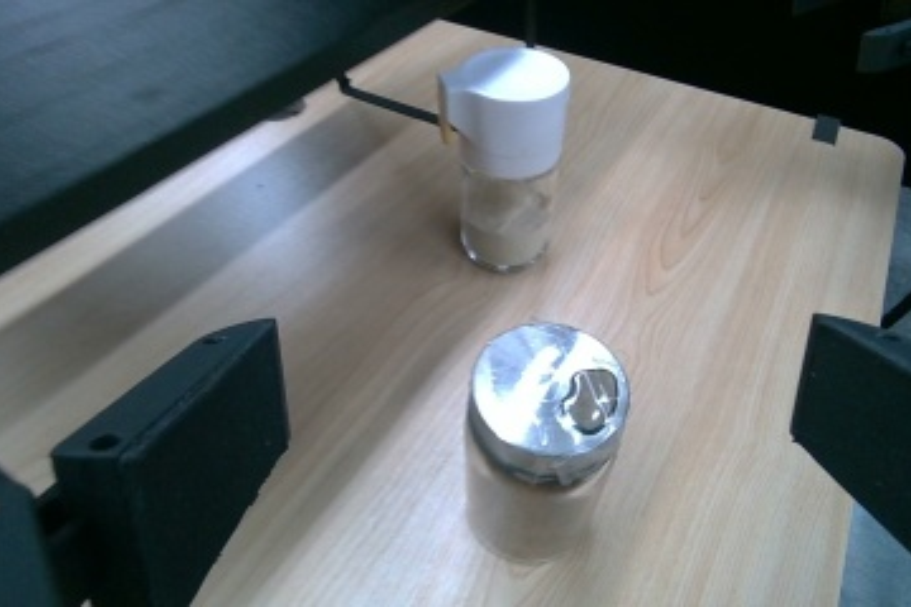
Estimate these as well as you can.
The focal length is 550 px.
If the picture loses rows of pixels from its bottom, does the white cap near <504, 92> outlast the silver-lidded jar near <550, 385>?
yes
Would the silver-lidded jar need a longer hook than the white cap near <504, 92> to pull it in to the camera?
no
